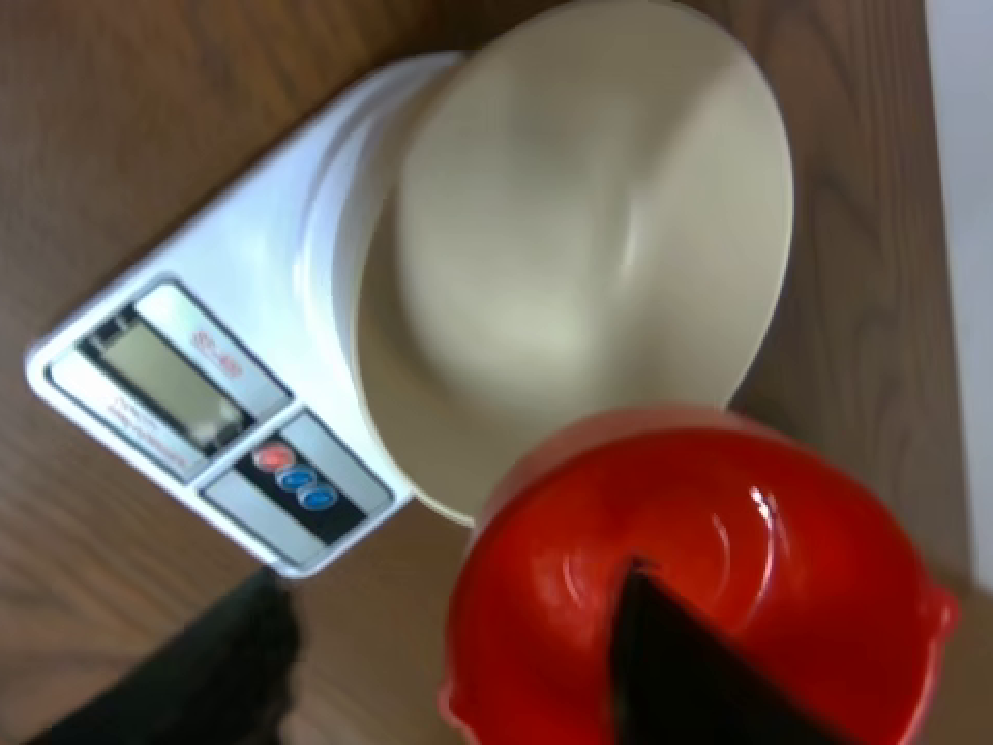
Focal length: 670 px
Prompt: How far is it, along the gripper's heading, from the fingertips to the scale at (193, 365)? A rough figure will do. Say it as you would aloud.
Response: One hundred forty-six millimetres

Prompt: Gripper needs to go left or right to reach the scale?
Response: Left

